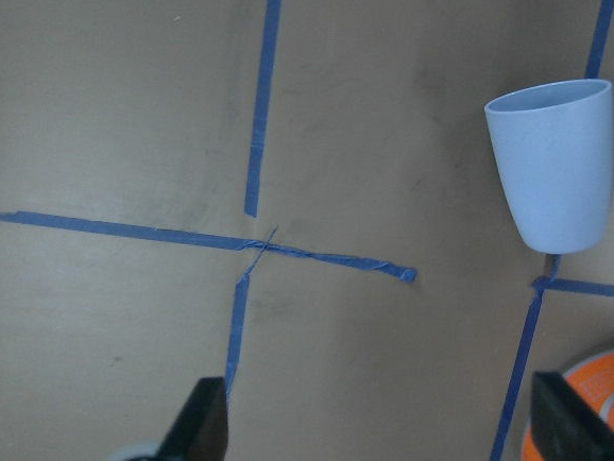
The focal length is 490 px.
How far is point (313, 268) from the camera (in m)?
0.39
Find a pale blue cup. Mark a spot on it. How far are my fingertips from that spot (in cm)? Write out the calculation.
Where the fingertips would meet: at (375, 385), depth ≈ 16.0 cm
Pale blue cup: at (550, 129), depth ≈ 30.3 cm
Forward = object depth − fingertip depth = 30.3 − 16.0 = 14.3 cm
Right of the fingertips ≈ 11.9 cm
Down from the fingertips ≈ -10.6 cm
Distance = √(forward² + right² + down²) = √(14.3² + 11.9² + (-10.6)²) = 21.4 cm
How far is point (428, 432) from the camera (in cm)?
42.9
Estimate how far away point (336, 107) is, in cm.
36.5
